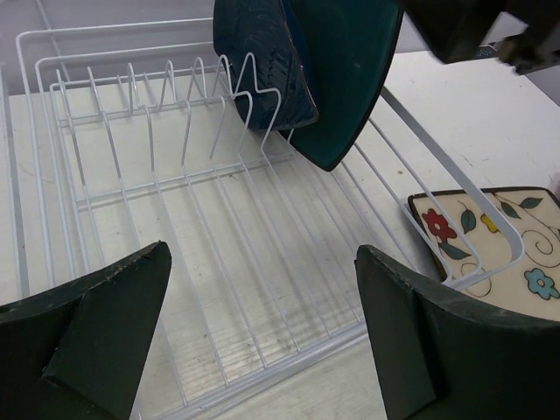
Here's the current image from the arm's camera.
1. What forward distance along the gripper's pointing direction separates the fingertips from the teal plate at (351, 35)? Measure in cm. Leave out the unit.
20.9
2. How far is it, along the gripper's heading, from the fingertips to the patterned square plate at (526, 288)? Measure in cm. Leave out the unit.
8.4
3. Would you need to slide right to line up with the teal plate at (351, 35)? Return a boolean.
true
4. how far ahead of the gripper tips is the dark blue plate at (261, 28) along its axis
Measure in cm. Leave out the unit.
25.4
5. lateral delta fingertips to the patterned square plate at (526, 288)
Measure in cm.
26.9 to the right
